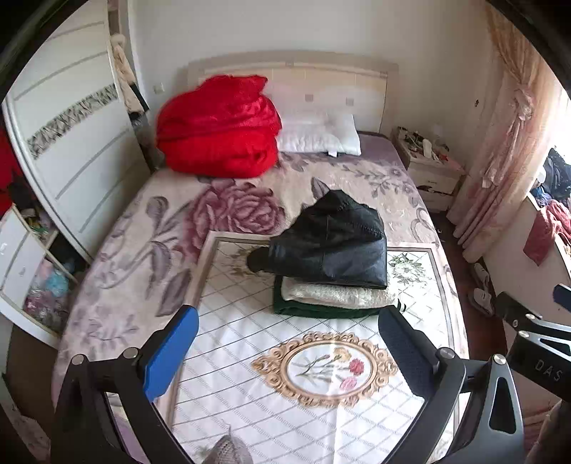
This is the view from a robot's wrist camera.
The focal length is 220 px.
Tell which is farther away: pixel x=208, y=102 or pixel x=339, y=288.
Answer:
pixel x=208, y=102
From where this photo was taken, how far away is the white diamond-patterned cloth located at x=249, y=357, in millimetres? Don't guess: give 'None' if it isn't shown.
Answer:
491 millimeters
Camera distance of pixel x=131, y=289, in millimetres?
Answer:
616 millimeters
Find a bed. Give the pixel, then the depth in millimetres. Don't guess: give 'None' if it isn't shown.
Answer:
x=171, y=200, 910 millimeters
